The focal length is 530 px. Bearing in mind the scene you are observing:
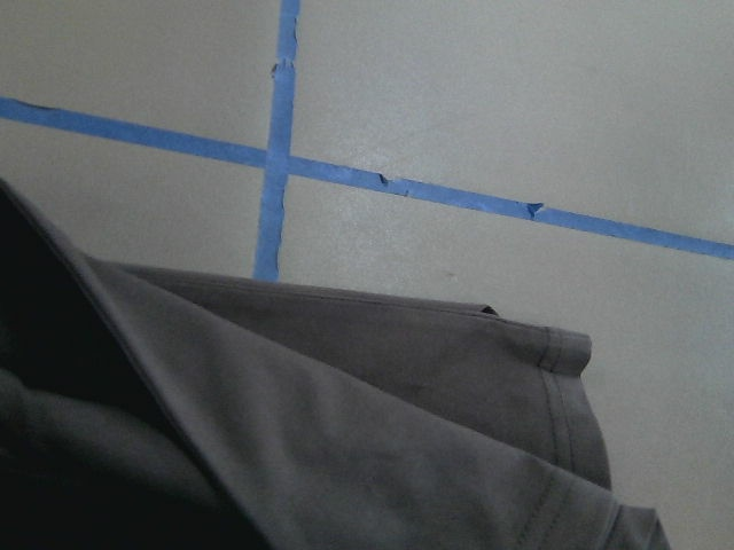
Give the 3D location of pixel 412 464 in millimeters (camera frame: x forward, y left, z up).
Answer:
(177, -15, -64)

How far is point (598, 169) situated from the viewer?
299 millimetres

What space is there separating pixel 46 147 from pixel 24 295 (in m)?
0.065

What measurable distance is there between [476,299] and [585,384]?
0.060m

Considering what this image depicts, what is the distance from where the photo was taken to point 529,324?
0.752 feet

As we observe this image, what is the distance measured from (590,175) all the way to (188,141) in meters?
0.210

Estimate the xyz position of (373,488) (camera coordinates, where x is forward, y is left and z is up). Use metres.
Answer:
(0.172, -0.002, -0.070)

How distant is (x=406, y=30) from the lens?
0.299 metres

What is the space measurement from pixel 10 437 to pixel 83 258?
2.34 inches

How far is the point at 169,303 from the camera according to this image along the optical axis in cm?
18.2

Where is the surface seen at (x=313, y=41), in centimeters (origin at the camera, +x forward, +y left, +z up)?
(27.2, 2.8, 11.9)

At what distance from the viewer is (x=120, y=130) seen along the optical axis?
8.51 inches

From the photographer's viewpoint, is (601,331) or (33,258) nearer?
(33,258)

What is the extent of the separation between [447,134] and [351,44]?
7.1 cm

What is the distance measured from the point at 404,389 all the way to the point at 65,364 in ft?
0.379

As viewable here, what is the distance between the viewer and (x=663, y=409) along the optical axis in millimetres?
240

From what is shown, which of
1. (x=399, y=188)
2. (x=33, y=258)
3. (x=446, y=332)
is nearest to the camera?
(x=33, y=258)

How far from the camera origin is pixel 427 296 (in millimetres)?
226

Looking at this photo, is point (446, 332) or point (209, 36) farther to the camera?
point (209, 36)

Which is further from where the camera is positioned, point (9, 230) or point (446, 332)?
point (446, 332)

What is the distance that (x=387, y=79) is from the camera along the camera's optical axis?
27.7cm

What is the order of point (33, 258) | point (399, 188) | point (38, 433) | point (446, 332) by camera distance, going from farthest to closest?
point (399, 188), point (446, 332), point (33, 258), point (38, 433)

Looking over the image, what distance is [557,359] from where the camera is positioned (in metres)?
0.229
